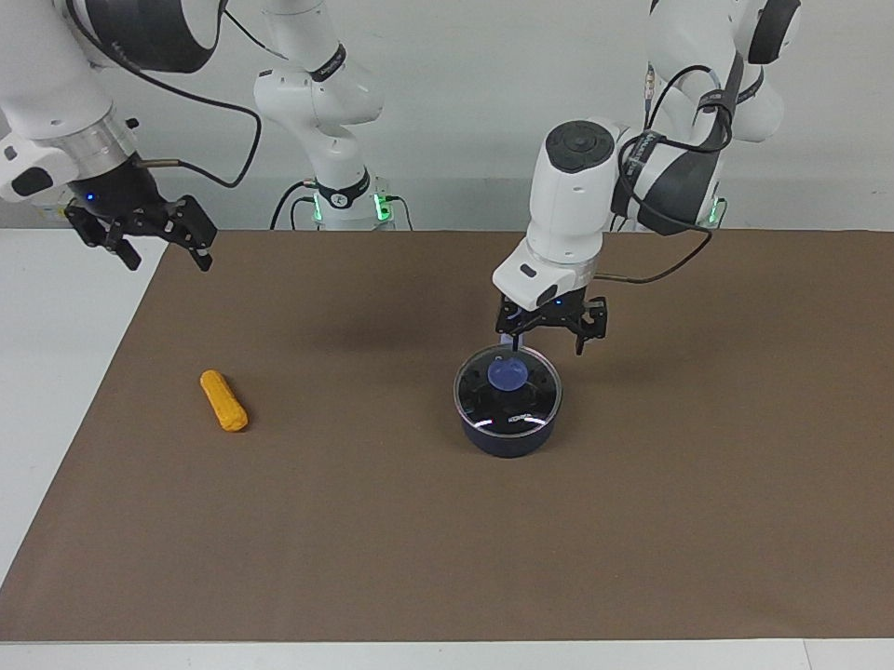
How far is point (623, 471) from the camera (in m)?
0.92
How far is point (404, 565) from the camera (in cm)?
83.2
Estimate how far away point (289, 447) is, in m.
0.94
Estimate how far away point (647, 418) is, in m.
0.98
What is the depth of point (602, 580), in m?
0.82
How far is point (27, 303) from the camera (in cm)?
110.4
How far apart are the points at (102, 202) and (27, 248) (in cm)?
83.7
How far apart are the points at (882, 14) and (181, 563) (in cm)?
198.7
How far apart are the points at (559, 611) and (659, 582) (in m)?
0.15
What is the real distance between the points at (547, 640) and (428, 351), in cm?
51.6
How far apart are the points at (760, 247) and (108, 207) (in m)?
1.14
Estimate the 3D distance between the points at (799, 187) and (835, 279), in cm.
94.6
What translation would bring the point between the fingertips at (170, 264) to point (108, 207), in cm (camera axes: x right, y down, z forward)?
0.9, -4.3, -12.6
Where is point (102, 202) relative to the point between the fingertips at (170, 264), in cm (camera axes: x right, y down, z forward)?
0.8, -4.8, -13.2
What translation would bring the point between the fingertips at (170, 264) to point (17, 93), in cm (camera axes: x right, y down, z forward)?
1.0, -11.5, -23.8
